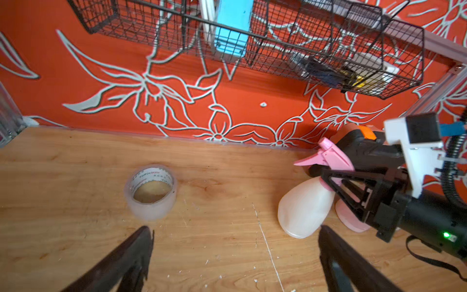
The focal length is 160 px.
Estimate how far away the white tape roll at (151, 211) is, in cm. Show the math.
Physical size ≈ 10.1 cm
Edge pixels: (135, 172), (168, 212)
Size in the image = √((168 − 135)² + (212 − 172)²) = 52 px
Distance from the camera = focal length × physical size ÷ size in the image = 160 × 10.1 ÷ 52 = 31.1 cm
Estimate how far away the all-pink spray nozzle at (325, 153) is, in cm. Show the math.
Physical size ≈ 4.3 cm
Edge pixels: (324, 165), (327, 138)
Size in the image = √((327 − 324)² + (165 − 138)²) = 27 px
Distance from the camera = focal length × physical size ÷ size in the image = 160 × 4.3 ÷ 27 = 25.5 cm
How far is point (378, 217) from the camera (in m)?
0.216
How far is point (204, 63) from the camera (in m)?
0.378
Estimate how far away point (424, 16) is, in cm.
38.4
